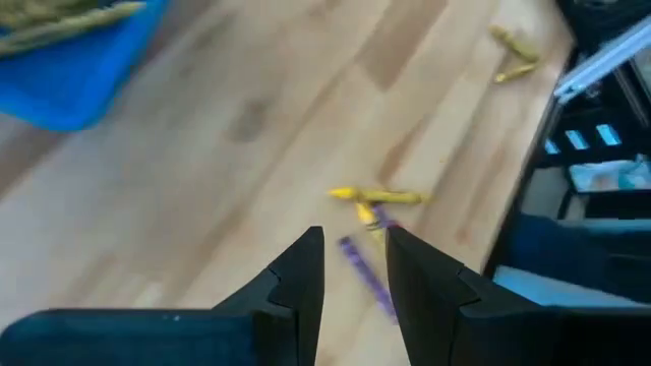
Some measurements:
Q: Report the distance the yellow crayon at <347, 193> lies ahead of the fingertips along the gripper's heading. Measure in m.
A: 0.130 m
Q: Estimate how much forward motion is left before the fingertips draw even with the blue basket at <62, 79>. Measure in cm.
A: 7.8 cm
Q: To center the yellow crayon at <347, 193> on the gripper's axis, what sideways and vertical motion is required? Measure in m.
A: 0.004 m right, 0.033 m down
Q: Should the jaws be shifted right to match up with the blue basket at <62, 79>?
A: No
